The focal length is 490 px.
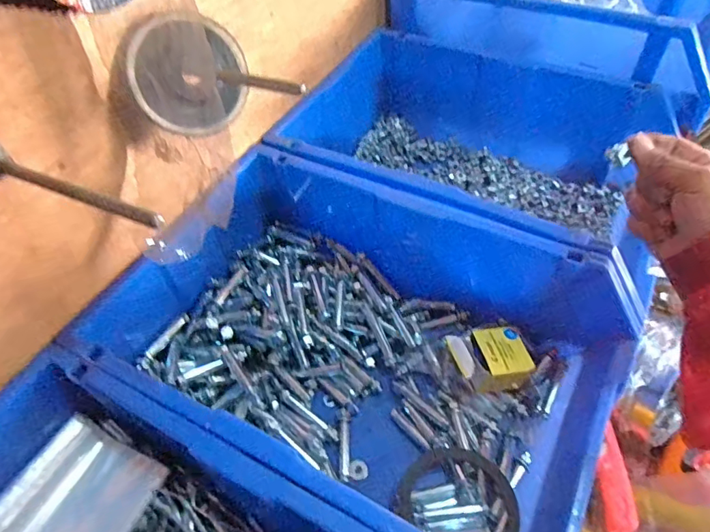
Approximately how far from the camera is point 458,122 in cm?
74.7

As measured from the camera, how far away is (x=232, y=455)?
1.152 feet

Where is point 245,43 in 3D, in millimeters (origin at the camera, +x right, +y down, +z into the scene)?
(-111, -225, 501)

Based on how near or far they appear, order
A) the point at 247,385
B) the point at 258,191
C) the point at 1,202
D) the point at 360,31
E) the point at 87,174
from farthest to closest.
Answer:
the point at 360,31 > the point at 258,191 > the point at 247,385 > the point at 87,174 > the point at 1,202

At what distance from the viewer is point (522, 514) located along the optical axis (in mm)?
435

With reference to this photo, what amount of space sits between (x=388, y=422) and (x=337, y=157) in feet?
0.957

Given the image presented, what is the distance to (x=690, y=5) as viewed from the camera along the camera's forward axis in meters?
0.734

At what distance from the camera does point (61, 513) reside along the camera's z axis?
0.412m

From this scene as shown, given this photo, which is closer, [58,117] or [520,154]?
[58,117]

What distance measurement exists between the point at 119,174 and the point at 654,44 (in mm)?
598

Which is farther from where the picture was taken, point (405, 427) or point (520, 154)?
point (520, 154)

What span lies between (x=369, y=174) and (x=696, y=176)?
29.1cm

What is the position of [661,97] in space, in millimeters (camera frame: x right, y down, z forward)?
(370, -205, 600)

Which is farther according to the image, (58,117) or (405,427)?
(405,427)

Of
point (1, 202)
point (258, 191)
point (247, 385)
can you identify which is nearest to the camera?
point (1, 202)

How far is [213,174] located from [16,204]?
0.469 ft

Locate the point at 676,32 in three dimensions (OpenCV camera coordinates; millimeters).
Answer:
(362, -263, 559)

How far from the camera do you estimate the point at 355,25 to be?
67.9cm

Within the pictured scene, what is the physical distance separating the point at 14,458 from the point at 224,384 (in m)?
0.186

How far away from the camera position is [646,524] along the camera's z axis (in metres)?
0.584

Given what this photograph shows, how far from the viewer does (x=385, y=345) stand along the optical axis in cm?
55.2

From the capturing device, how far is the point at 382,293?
0.578 metres

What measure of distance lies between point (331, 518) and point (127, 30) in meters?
0.376
